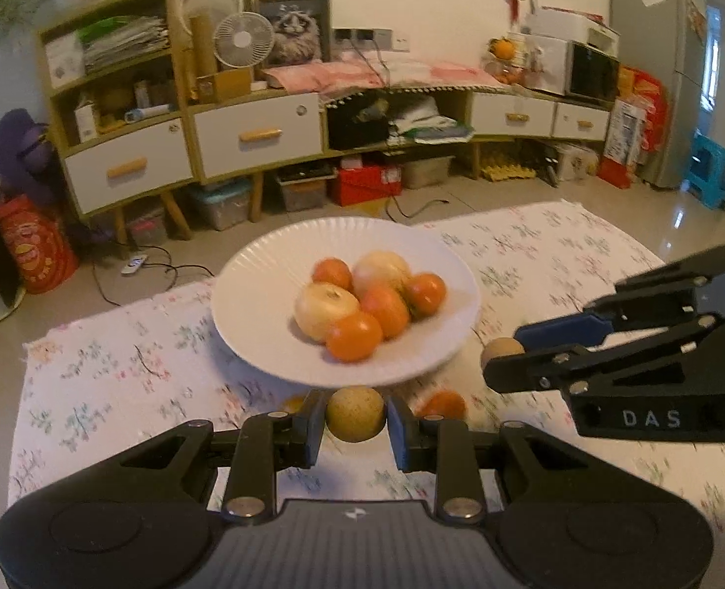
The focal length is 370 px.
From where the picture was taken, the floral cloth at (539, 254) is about 0.389 metres away.
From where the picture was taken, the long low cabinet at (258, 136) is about 0.934 metres away.
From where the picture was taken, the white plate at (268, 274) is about 0.321 metres away.
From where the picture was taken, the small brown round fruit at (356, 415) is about 0.141 metres away.
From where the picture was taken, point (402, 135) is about 1.109 metres away.
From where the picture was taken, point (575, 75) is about 1.151 metres away.
